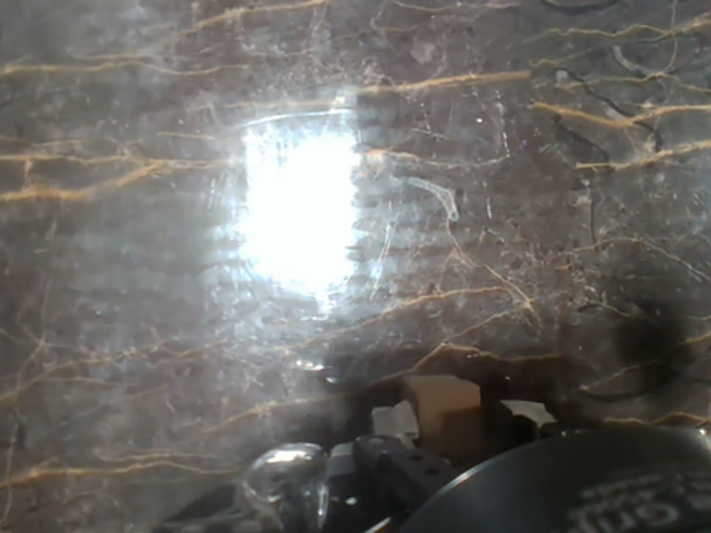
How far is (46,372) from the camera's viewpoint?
0.240 meters

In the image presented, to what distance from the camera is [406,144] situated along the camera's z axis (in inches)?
9.90

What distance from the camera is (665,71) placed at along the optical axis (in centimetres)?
25.9

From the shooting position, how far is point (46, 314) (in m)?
0.241

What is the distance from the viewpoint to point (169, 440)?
0.794 ft

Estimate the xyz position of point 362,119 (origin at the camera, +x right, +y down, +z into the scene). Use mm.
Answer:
(2, -55, 251)

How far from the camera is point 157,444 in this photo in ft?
0.793

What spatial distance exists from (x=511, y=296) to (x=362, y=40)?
0.364 ft

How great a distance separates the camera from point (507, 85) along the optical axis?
25.5cm

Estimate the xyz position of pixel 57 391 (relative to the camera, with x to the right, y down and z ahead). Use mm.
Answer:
(-108, 45, 240)

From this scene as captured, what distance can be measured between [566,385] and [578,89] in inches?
4.38

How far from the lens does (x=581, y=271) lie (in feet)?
0.831

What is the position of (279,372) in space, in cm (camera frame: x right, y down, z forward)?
(-2.8, 3.9, 24.6)

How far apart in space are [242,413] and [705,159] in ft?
0.650

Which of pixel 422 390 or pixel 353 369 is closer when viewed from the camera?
pixel 422 390

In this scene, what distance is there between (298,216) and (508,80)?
0.094 meters

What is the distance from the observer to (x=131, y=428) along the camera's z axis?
0.241m

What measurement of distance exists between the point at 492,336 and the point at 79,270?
0.504ft

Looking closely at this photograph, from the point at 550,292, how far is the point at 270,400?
111 millimetres

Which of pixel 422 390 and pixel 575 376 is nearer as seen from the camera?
pixel 422 390

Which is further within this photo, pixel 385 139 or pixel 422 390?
pixel 385 139
